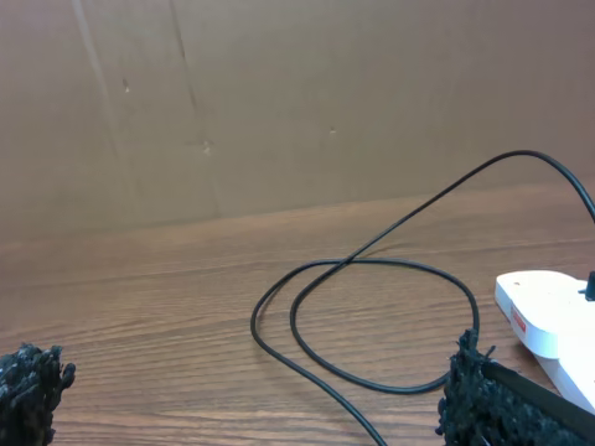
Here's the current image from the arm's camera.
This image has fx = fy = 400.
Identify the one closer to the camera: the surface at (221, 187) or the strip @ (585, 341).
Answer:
The strip @ (585, 341).
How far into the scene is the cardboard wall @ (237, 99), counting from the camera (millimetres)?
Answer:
582mm.
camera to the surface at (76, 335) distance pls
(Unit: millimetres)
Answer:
421mm.
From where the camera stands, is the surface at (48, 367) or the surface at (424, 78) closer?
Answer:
The surface at (48, 367).
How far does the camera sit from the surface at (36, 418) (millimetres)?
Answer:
79mm.
